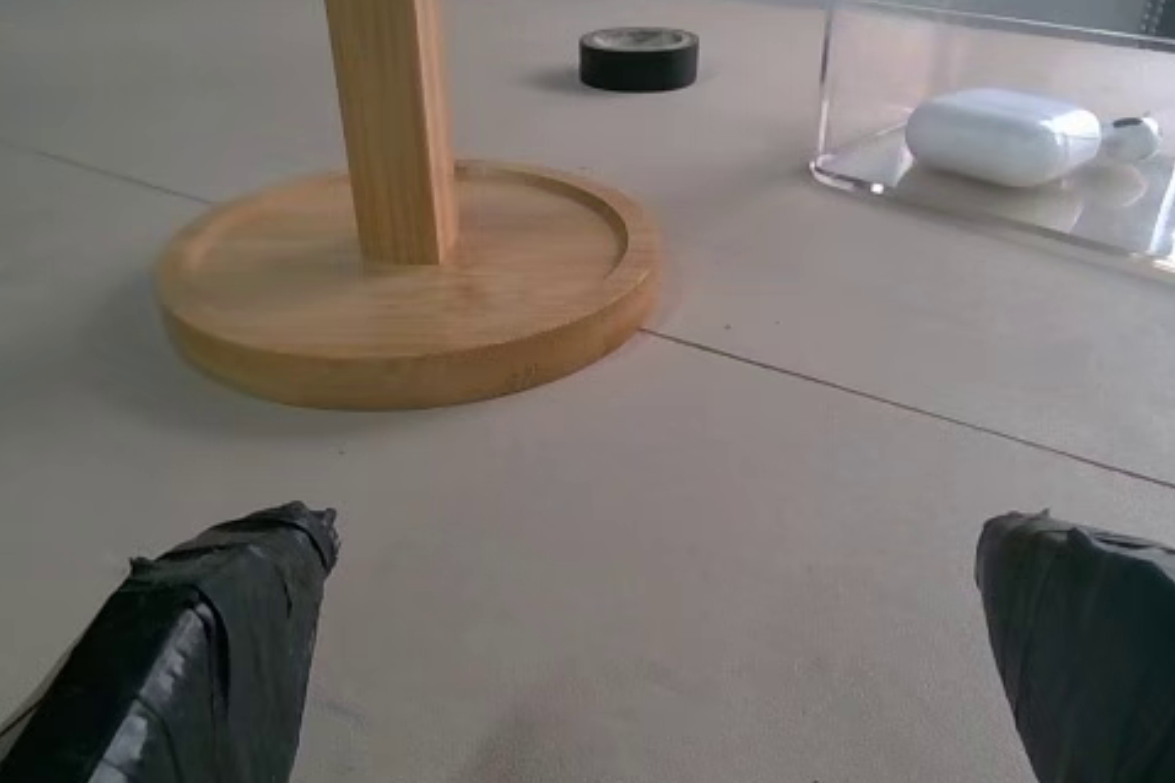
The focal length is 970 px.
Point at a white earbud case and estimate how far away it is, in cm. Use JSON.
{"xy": [1002, 131], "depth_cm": 31.2}
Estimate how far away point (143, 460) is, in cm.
19.4
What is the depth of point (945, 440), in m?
0.195
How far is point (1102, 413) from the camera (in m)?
0.203
